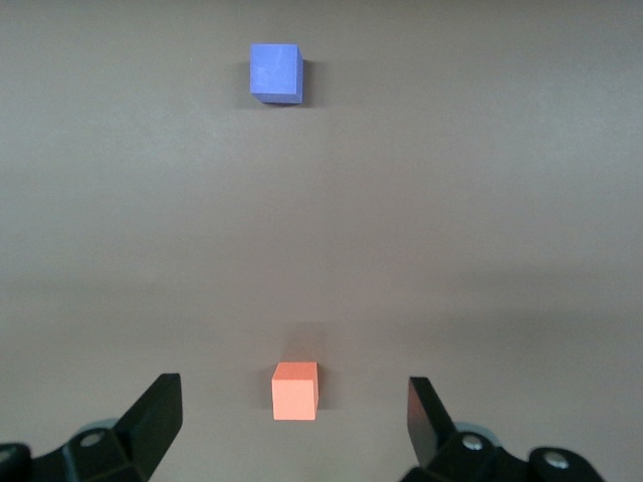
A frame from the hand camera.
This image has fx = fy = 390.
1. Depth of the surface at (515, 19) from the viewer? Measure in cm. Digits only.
50.8
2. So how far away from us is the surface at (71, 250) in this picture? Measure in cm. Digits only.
59.4
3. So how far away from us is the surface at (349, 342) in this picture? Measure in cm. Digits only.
59.3
